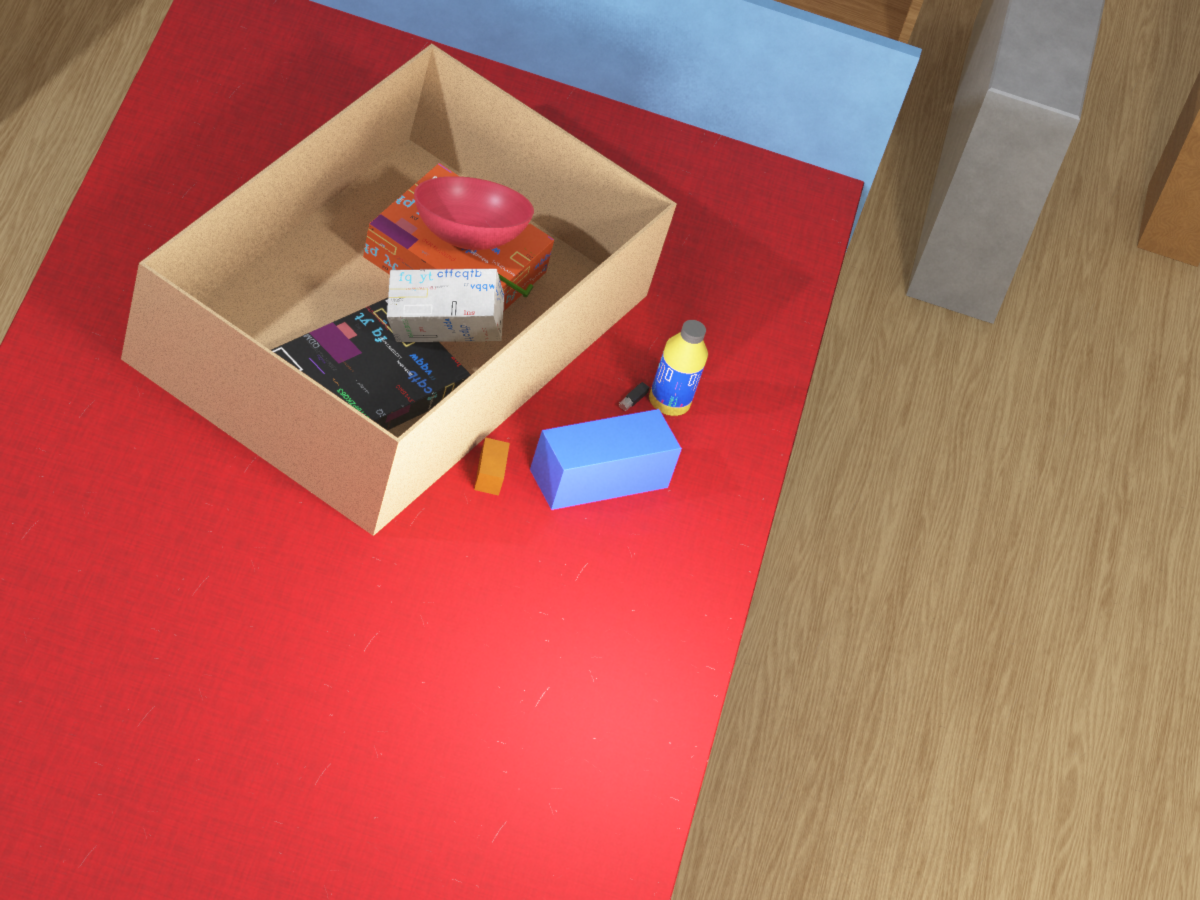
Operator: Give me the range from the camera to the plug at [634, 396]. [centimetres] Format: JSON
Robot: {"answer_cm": 481}
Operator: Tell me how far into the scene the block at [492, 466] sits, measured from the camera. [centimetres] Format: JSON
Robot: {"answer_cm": 464}
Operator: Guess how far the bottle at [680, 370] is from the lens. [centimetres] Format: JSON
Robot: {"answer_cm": 476}
